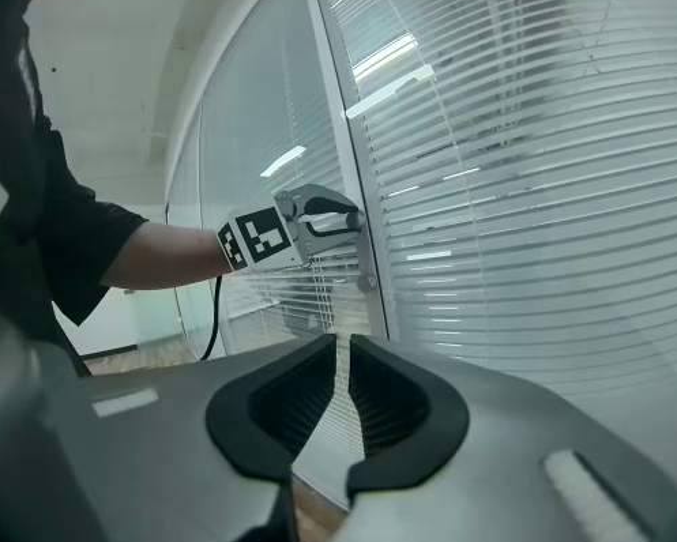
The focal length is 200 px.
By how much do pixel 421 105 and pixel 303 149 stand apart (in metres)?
0.272

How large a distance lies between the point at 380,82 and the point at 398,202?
8.95 inches

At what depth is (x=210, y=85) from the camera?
775 millimetres

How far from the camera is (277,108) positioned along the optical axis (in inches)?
17.43

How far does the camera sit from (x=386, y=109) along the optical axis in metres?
0.282

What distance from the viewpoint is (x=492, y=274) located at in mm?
250

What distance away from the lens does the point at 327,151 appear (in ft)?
1.214

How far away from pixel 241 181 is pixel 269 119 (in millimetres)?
234

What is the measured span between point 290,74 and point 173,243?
0.508 m

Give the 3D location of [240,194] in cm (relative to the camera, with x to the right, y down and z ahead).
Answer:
(-34.1, -25.6, 63.8)

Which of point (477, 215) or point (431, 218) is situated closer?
point (477, 215)

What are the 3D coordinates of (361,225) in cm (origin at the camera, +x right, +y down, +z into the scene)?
(3.9, -7.6, 33.7)

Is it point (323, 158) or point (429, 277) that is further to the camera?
point (323, 158)

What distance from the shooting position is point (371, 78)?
27.6 cm

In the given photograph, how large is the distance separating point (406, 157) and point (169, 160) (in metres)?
2.339

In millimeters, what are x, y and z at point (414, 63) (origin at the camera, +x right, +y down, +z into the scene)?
(125, -338, 222)

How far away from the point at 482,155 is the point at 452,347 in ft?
0.990

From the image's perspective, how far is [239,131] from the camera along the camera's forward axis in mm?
591

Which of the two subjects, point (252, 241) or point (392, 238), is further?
point (392, 238)

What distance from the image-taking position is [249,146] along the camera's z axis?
1.828 feet

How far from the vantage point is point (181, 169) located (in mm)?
1215
